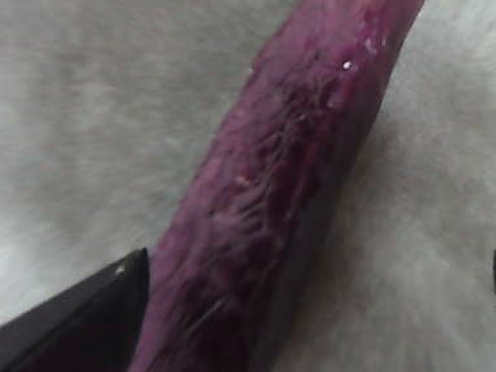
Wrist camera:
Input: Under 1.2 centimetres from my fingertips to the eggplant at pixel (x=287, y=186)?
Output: No.
